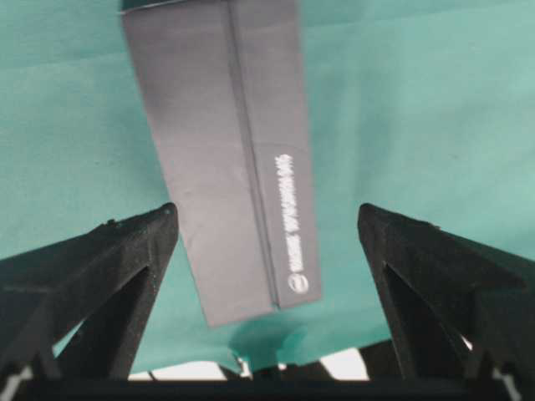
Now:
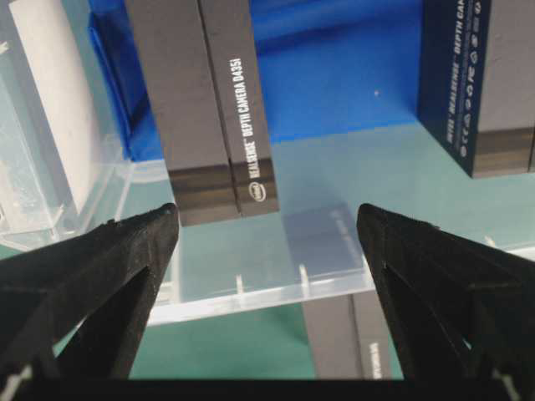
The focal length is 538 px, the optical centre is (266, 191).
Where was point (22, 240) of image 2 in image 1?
out of view
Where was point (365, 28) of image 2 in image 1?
out of view
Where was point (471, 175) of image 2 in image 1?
out of view
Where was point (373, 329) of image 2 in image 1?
[279, 114]
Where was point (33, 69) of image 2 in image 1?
out of view
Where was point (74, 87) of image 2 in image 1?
out of view
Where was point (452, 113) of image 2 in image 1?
out of view
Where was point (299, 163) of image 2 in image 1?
out of view
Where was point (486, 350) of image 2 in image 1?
on the gripper
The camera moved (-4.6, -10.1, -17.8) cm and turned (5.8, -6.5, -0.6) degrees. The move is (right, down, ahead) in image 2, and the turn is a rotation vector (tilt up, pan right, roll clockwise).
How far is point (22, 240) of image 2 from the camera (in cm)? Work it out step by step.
In image 1: out of view, so can't triangulate
Depth by eye ~ 21.9 cm
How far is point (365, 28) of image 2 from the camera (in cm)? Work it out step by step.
In image 1: out of view, so can't triangulate
Depth by eye ~ 33.6 cm
